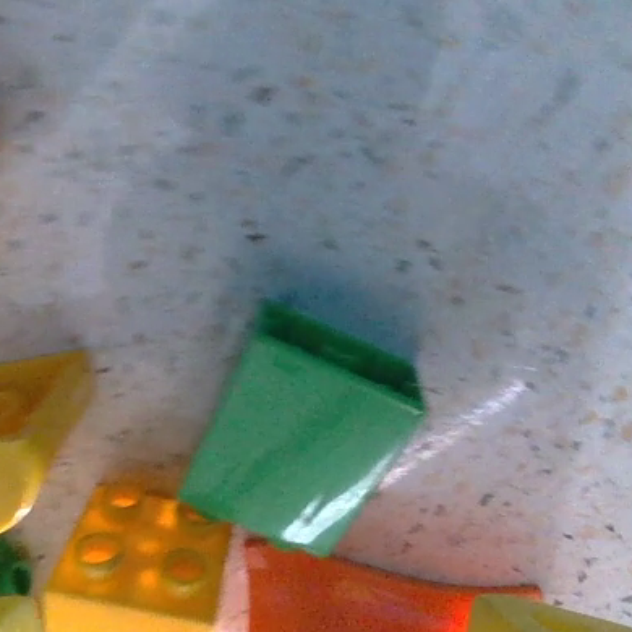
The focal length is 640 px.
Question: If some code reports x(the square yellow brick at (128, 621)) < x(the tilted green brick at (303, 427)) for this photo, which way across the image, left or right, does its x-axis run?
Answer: right

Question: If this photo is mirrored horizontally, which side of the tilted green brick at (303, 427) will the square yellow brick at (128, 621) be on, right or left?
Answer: right

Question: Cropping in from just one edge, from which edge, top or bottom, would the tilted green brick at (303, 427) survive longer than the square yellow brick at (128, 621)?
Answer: bottom

